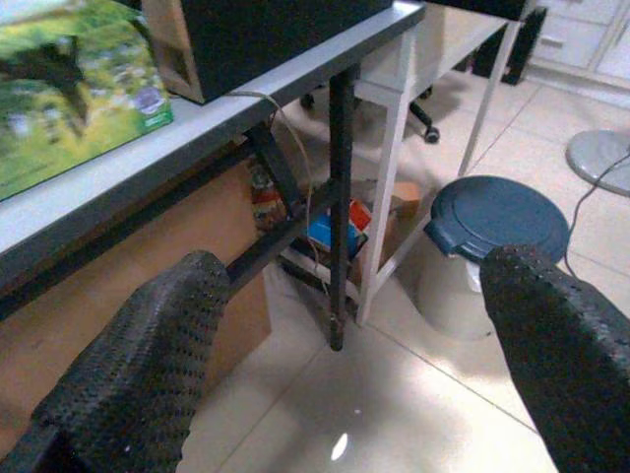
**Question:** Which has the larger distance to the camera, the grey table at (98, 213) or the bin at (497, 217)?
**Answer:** I think the bin.

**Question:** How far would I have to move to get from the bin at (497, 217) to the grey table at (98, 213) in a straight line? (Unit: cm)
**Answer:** Estimated: 74.7 centimetres.

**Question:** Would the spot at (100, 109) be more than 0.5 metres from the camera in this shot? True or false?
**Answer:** False.

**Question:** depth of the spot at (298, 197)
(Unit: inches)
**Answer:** It's 21.7 inches away.

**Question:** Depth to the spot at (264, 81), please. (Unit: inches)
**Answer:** 12.4 inches, roughly.

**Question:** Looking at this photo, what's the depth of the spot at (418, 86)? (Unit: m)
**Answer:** It's about 0.594 metres away.

